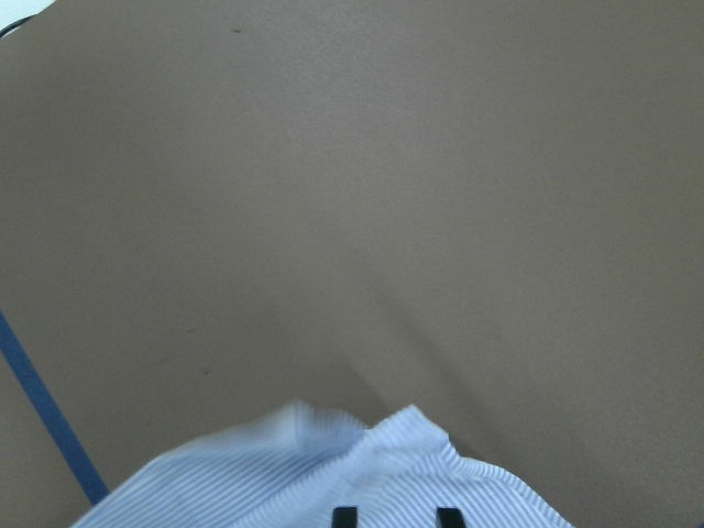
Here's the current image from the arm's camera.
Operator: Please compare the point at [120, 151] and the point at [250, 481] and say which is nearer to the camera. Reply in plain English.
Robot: Weighing the point at [120, 151] against the point at [250, 481] for camera distance, the nearer is the point at [250, 481].
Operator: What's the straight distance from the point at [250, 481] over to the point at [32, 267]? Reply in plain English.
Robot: Taking depth into account, the point at [250, 481] and the point at [32, 267] are 15.4 cm apart.
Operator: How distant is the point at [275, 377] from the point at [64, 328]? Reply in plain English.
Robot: A string stretched from the point at [64, 328] to the point at [275, 377] would measure 10.8 cm.
